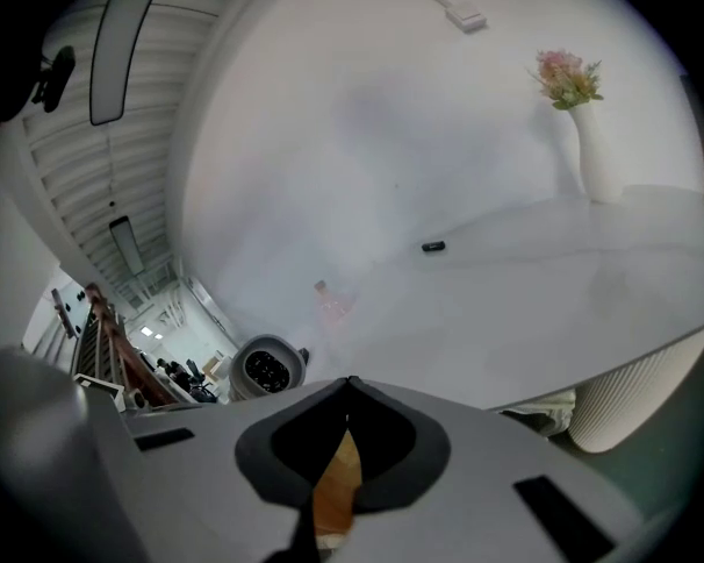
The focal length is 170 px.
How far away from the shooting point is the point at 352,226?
26.30 inches

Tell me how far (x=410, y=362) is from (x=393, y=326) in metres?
0.092

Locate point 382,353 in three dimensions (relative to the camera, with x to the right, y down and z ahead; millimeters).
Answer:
(47, 107, 250)

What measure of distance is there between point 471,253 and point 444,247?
0.346ft

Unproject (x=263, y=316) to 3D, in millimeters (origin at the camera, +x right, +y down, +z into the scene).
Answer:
(-814, 319, 1482)

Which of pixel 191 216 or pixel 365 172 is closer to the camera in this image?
pixel 365 172

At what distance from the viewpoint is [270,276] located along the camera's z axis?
1089 millimetres

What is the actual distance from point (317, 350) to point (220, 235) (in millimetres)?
1290

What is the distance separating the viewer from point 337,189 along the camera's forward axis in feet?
2.014

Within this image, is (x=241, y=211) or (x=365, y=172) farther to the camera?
(x=241, y=211)

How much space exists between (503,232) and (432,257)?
0.182m

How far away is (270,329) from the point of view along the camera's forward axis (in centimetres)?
155.8

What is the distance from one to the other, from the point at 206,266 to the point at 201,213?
0.701 meters

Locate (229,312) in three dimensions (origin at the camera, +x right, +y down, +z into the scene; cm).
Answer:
(-152.5, 36.8, 189.6)

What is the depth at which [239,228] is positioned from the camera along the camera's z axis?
3.215 ft

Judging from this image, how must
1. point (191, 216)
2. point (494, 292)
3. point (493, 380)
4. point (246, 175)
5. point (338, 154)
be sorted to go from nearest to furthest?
point (493, 380) → point (494, 292) → point (338, 154) → point (246, 175) → point (191, 216)

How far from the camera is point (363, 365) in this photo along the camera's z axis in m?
0.250

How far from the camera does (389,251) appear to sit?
655mm

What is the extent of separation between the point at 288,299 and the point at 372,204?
82.8 cm

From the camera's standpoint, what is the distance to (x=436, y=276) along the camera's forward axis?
1.156ft

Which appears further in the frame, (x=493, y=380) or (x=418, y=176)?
(x=418, y=176)

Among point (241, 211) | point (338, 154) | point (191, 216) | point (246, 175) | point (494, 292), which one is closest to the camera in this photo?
point (494, 292)

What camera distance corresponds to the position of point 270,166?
2.203 feet
